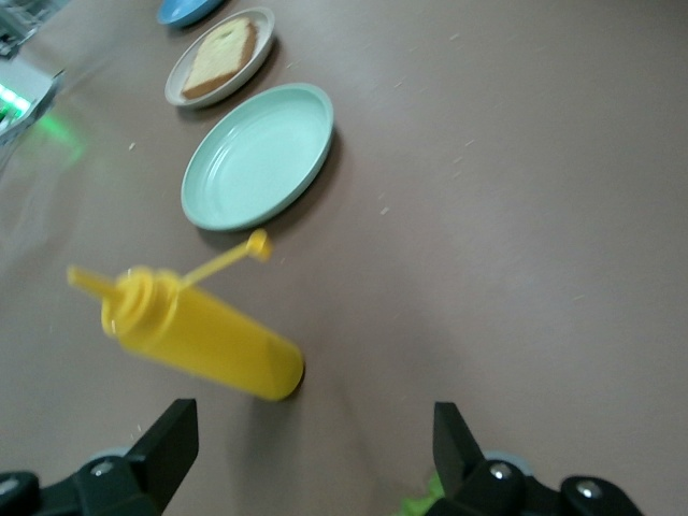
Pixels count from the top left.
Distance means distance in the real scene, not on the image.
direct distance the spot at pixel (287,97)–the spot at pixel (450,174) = 24.4 cm
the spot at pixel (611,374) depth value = 23.8 cm
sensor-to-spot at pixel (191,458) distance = 14.6 cm
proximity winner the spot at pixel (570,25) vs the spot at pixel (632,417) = the spot at pixel (632,417)
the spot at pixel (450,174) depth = 35.7 cm
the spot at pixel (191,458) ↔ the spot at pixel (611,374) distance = 22.7 cm
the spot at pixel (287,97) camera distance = 49.6 cm
